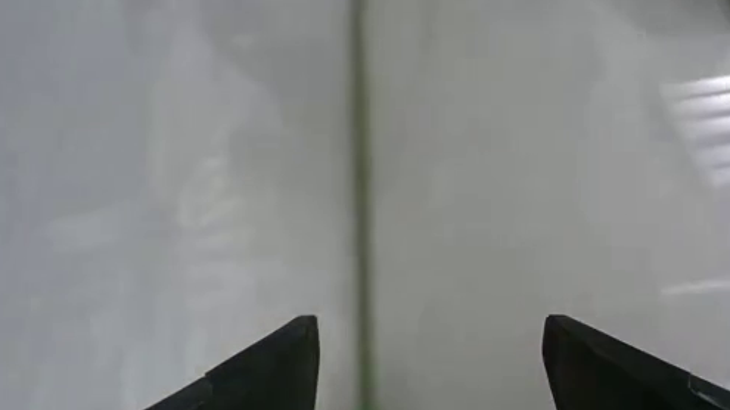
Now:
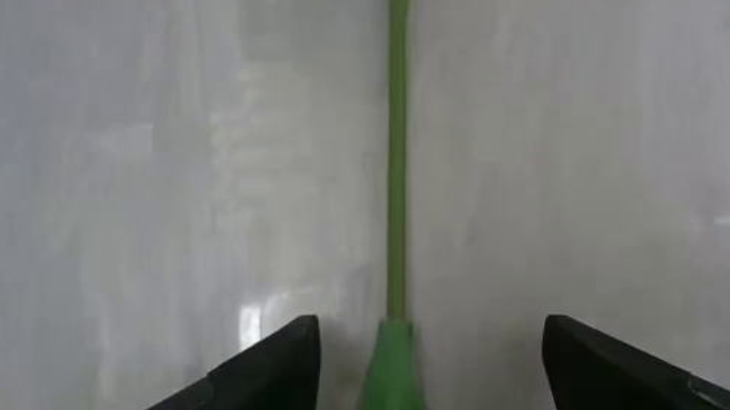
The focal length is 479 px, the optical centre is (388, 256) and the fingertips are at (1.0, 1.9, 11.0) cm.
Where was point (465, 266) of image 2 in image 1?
[431, 349]
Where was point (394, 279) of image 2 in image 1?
[363, 368]
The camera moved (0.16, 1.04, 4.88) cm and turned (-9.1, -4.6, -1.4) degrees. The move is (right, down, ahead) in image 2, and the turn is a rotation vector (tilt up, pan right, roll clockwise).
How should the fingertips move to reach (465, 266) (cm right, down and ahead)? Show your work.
Same point in image 1: (431, 349)
Lens distortion: small
Without the rotation = (431, 349) rotated by (9.1, 4.6, 1.4) degrees = (468, 274)
Disparity in y = 274 - 266 = 8 px, too small to triangulate
Depth by eye ≈ 11.8 cm
Right of the camera = (x - centre x) * depth / focal length = (465 - 388) * 11.8 / 479 = 1.9 cm
Down from the camera = (y - centre y) * depth / focal length = (266 - 256) * 11.8 / 479 = 0.2 cm
Offset = (right, down, depth) - fingertips = (1.9, 0.2, 11.8) - (1.0, 1.9, 11.0) = (0.9, -1.7, 0.8) cm
Between the fingers? maybe
